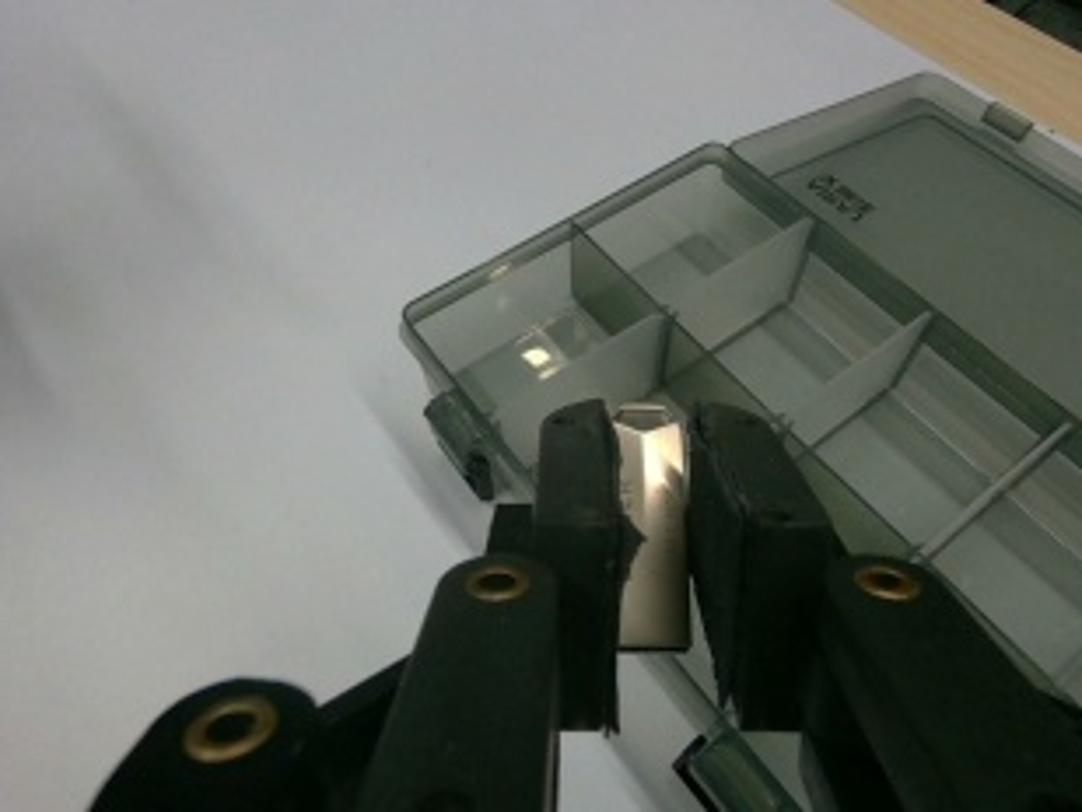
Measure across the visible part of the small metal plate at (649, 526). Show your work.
Physical span ≈ 3.1 cm
Edges: (650, 403), (658, 648)
Span in the image = √((658 - 650)² + (648 - 403)²) = 245 px
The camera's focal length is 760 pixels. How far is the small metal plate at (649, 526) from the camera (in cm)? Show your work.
Depth = focal length × physical span / span in the image = 760 × 3.1 / 245 = 9.6 cm
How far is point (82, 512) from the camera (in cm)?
23.8
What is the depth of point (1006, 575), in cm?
22.6
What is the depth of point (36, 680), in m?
0.212
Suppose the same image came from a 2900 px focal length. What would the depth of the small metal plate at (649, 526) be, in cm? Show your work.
Depth = focal length × physical span / span in the image = 2900 × 3.1 / 245 = 36.7 cm
